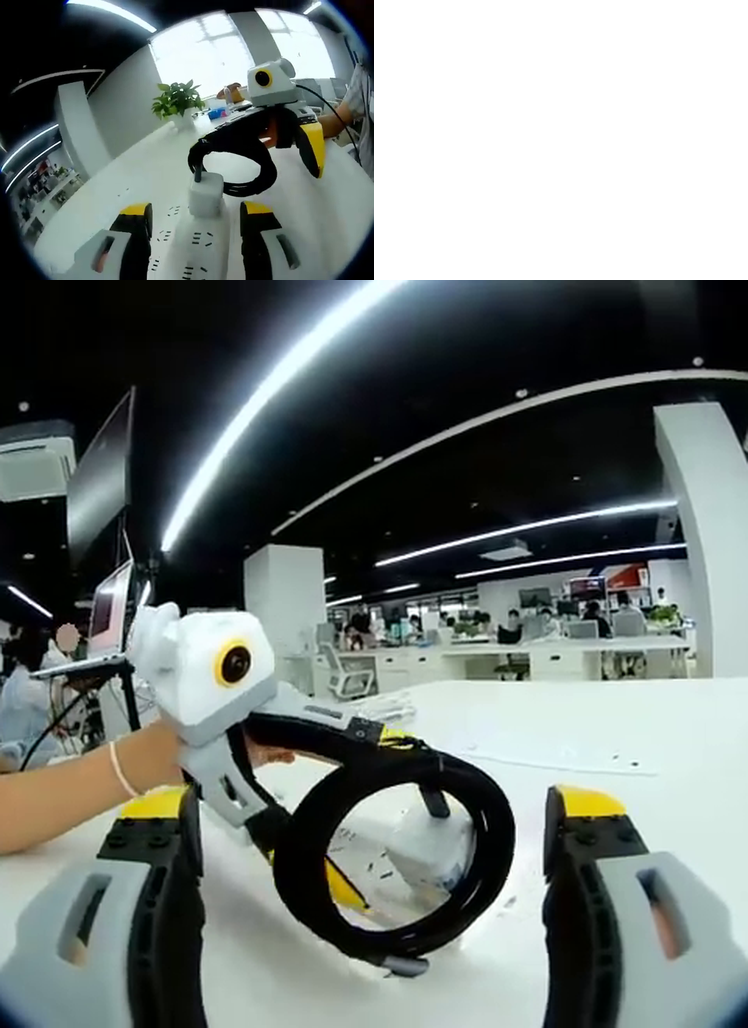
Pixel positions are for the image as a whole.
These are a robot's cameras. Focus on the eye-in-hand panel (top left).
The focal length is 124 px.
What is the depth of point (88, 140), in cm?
184.7
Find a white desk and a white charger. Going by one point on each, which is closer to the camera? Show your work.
White desk: at (137, 175), depth ≈ 40.4 cm
White charger: at (206, 196), depth ≈ 12.1 cm
Comparison: 12.1 < 40.4
Closer to the camera: white charger
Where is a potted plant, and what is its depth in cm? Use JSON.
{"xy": [177, 102], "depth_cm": 72.4}
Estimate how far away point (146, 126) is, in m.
2.485
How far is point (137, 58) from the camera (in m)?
1.882
